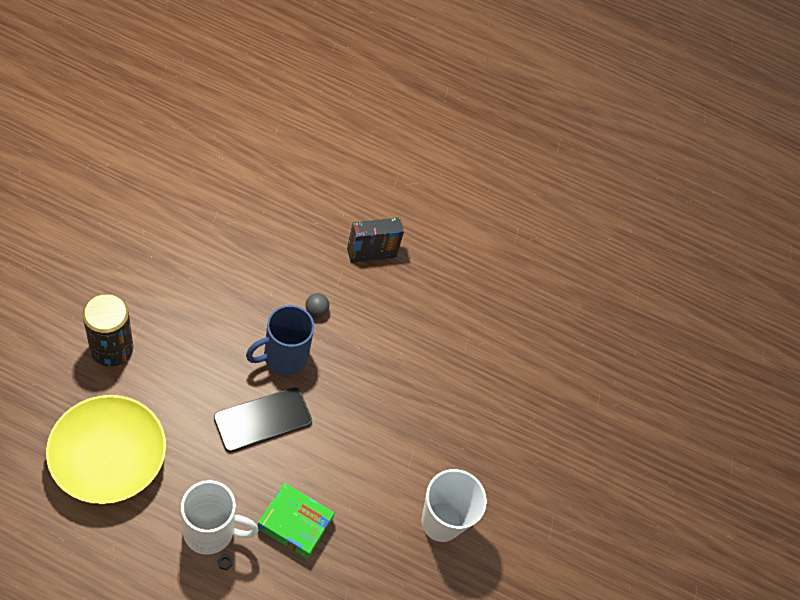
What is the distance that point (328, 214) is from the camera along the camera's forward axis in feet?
5.900

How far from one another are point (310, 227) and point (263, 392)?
328 millimetres

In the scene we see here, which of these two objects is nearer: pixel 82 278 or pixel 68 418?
pixel 68 418

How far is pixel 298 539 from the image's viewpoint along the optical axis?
1470mm

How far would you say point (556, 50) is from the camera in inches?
82.50

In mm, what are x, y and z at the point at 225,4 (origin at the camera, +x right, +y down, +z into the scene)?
(-346, -586, 2008)

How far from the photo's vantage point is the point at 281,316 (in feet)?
5.243

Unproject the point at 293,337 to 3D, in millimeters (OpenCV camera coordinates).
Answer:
(-175, 61, 1661)

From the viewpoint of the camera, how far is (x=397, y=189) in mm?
1851

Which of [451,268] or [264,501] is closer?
[264,501]

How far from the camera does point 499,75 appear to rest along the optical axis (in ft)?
6.673

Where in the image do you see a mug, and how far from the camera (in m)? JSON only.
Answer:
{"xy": [210, 514], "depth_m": 1.493}

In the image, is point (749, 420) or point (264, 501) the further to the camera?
point (749, 420)

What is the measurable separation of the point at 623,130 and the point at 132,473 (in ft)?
3.774

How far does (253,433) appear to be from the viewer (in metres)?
1.562

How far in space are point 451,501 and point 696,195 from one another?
82.2cm

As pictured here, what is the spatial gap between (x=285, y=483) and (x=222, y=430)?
134 millimetres

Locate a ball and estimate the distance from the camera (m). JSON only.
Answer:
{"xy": [317, 304], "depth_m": 1.660}

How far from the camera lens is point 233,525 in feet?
4.752
